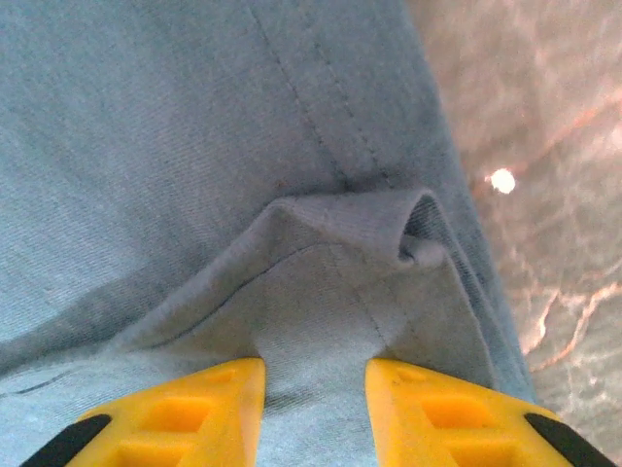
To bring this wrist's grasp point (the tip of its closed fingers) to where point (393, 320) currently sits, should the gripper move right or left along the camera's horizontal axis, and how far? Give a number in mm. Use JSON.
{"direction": "right", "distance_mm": 17}

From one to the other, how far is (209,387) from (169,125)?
0.165ft

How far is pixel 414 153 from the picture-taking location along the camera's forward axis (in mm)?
68

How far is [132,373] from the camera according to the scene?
0.330 feet

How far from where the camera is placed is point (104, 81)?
67 mm

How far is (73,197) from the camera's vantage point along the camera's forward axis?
7.8cm

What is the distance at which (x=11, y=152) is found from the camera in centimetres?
7.4

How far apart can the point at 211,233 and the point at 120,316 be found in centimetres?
3.5

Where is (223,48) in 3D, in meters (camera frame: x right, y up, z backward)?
(-0.015, 0.030, -0.063)

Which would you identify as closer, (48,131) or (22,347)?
(48,131)

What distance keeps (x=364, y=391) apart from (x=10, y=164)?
92 millimetres

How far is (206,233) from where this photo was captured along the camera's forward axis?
8.0cm

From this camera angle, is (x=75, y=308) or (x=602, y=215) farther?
(x=75, y=308)

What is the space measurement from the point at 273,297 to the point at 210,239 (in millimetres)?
19

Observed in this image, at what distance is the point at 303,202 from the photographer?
7.3 centimetres

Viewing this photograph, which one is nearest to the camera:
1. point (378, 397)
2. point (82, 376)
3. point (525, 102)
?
point (525, 102)

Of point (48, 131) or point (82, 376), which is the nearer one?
point (48, 131)

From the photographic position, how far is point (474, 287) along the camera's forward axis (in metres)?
0.081

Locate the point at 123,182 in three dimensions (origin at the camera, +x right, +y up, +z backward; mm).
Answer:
(-38, 10, -76)

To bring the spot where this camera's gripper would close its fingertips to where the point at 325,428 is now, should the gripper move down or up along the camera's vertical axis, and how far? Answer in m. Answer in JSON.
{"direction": "down", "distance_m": 0.021}

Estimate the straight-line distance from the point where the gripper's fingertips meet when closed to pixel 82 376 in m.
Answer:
0.064

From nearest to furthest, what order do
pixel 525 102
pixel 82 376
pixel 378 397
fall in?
pixel 525 102 < pixel 378 397 < pixel 82 376

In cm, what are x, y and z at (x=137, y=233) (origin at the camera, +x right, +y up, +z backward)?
(-3.8, -0.1, -8.1)

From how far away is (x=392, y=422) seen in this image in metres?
0.069

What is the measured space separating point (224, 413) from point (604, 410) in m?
0.097

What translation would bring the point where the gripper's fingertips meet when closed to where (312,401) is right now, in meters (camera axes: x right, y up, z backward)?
(-0.001, -0.011, -0.008)

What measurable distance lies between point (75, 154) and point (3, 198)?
2.1 centimetres
